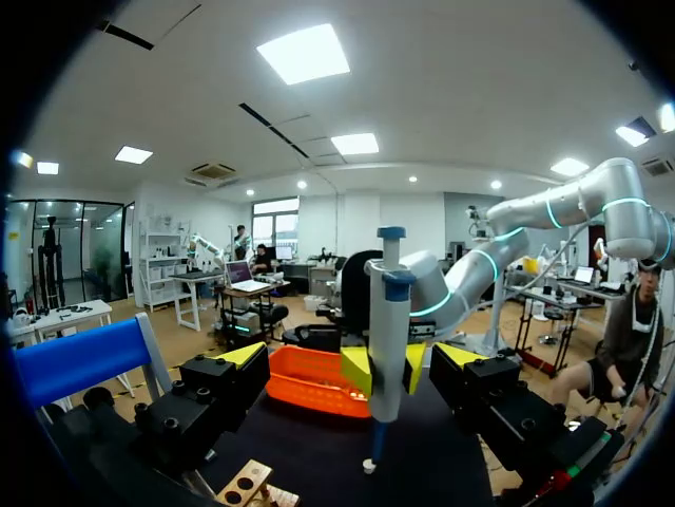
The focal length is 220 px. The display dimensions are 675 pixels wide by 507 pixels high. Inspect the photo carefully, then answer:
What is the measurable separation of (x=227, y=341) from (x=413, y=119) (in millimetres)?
3313

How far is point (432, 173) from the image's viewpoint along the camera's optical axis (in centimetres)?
373.8

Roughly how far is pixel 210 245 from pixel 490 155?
424.8 centimetres

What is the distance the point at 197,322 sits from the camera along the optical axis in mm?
2505

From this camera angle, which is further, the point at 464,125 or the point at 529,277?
the point at 529,277

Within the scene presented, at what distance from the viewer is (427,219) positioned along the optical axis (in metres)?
5.01

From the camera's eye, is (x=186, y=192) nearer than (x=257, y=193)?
Yes

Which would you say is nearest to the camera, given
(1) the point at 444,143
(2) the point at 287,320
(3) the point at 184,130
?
(3) the point at 184,130

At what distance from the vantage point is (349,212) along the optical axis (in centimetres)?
525.8

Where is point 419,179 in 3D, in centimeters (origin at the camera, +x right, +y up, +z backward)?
(142.7, 171.7, -413.5)

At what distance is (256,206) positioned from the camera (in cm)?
583.3

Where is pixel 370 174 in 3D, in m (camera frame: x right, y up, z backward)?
(0.429, 1.721, -4.064)

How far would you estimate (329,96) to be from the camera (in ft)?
5.83

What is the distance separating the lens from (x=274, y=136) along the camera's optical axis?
253.3 centimetres

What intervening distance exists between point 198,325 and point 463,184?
17.858ft

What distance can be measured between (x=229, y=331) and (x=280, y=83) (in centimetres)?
265.4

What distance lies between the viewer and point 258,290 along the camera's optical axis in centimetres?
196.2

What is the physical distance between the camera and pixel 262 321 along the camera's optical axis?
260.9 centimetres

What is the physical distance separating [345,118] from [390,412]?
2.77 meters

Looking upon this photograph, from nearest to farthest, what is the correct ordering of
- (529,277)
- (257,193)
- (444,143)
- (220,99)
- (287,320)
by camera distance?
(220,99) < (444,143) < (287,320) < (529,277) < (257,193)

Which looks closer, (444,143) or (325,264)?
(444,143)

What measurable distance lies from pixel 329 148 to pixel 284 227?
309.9cm

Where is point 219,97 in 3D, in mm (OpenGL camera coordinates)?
(-1257, 1628, -1458)
